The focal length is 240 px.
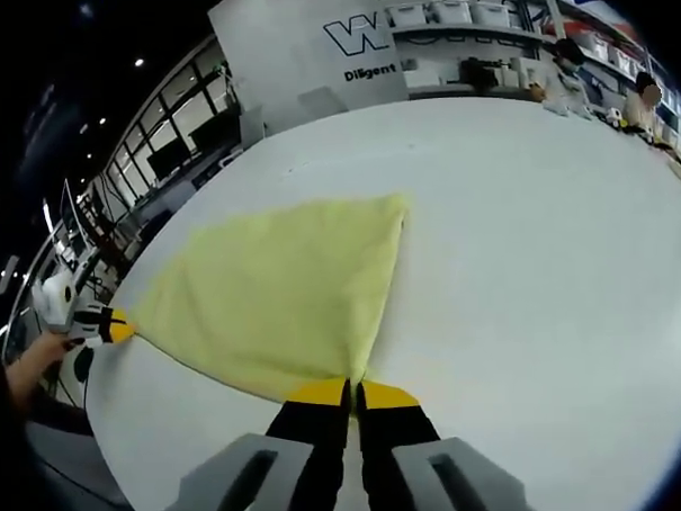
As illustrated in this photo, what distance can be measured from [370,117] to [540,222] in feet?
2.009

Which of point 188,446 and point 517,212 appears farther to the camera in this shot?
point 517,212

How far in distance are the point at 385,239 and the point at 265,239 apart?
144 mm

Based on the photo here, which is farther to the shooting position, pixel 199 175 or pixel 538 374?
pixel 199 175

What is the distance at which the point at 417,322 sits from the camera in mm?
141

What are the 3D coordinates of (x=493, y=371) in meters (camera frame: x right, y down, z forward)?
(0.085, 0.064, 0.100)

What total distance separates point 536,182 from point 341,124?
0.605 metres

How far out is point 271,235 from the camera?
0.265 metres

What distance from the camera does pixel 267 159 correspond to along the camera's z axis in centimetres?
61.6

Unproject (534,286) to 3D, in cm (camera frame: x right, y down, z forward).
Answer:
(13.5, 1.9, 12.5)

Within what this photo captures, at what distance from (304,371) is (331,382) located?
0.120ft

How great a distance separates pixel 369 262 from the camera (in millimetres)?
180

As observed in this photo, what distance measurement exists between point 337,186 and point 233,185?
0.362 meters

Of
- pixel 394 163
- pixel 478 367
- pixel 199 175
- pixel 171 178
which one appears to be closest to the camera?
pixel 478 367

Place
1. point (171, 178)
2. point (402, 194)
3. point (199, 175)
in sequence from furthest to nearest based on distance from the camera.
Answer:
point (171, 178) → point (199, 175) → point (402, 194)

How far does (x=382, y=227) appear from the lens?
20.8 cm

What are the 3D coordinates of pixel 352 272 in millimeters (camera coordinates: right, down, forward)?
(9, 13, 177)

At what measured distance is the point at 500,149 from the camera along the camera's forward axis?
279mm

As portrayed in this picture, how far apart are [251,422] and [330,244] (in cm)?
16.0

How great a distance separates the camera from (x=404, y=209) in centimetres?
22.5

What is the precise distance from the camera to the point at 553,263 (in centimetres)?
12.8

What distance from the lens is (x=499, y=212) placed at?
187mm
